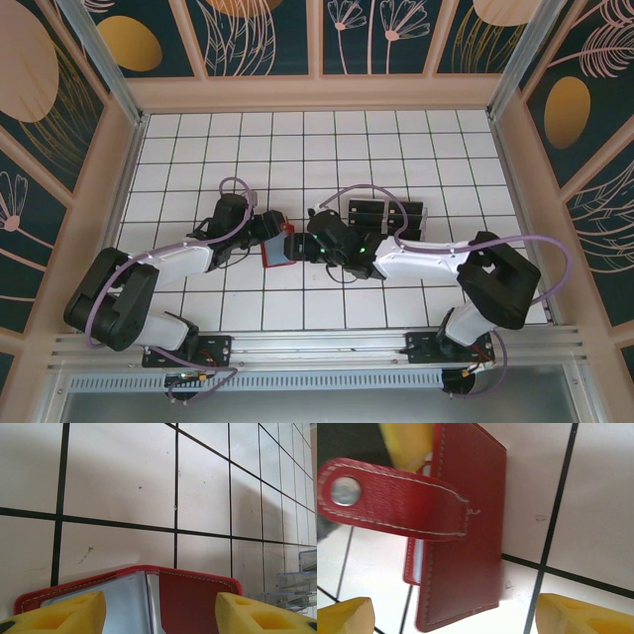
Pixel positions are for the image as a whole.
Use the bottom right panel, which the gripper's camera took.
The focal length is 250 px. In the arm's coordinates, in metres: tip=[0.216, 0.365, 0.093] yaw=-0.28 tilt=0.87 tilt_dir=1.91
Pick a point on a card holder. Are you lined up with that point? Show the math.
Card holder: pixel (464, 553)
Spot straight below the gripper: (524, 592)
Error right in the image ≈ -0.012 m
Error up in the image ≈ 0.023 m
Image right, in the arm's axes = (cos(yaw), sin(yaw)) = (cos(-0.28), sin(-0.28)) = (0.961, -0.276)
Image up, in the arm's axes = (-sin(yaw), cos(yaw)) = (0.276, 0.961)
Move = error right * image right + error up * image up = -0.012 * (0.961, -0.276) + 0.023 * (0.276, 0.961) = (-0.005, 0.025) m
New position = tip + move = (0.216, 0.365) + (-0.005, 0.025) = (0.211, 0.390) m
Distance to move = sqrt((-0.005)^2 + 0.025^2) = 0.025 m
Lined up (within 0.02 m)? 0.025 >= 0.02, so no
